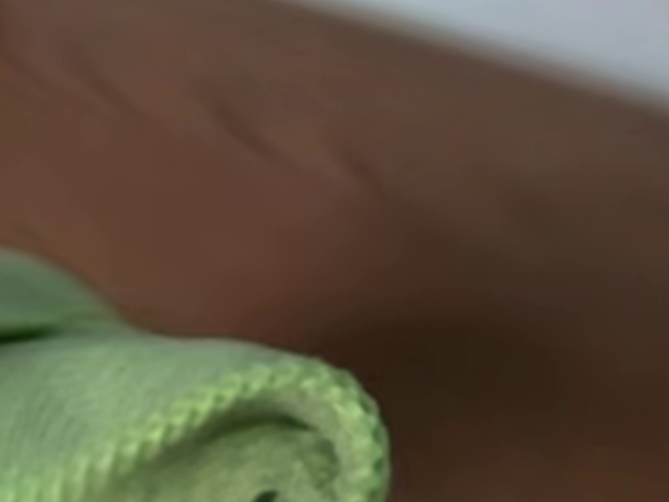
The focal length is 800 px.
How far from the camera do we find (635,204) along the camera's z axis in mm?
462

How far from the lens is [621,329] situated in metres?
0.426

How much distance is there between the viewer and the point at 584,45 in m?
0.511

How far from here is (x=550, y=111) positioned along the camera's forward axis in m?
0.497

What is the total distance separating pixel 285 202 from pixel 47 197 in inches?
5.96

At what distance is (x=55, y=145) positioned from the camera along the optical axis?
1.678 feet

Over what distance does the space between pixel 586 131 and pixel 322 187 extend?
164 millimetres

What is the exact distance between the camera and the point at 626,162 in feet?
1.558

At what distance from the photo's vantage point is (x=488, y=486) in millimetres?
392

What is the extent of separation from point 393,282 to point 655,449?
15.7 centimetres

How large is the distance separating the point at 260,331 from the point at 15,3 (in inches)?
13.06

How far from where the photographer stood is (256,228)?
47.1 centimetres

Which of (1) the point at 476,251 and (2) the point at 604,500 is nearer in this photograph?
(2) the point at 604,500

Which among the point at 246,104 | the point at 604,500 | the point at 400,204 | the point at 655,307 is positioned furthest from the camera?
the point at 246,104

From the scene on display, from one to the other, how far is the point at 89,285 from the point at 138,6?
0.735 ft

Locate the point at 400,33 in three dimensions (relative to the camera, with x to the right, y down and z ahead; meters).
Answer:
(0.044, -0.146, 0.536)

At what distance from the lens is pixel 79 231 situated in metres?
0.479

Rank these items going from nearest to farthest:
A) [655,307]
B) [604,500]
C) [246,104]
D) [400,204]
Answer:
[604,500]
[655,307]
[400,204]
[246,104]

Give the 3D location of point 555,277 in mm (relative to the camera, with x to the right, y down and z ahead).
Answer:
(121, 15, 443)

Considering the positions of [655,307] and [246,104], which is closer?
[655,307]

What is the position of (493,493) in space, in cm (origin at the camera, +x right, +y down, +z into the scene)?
(7.7, 11.8, 39.0)

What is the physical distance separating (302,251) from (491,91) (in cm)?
16.1

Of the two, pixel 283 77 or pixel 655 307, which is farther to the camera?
pixel 283 77
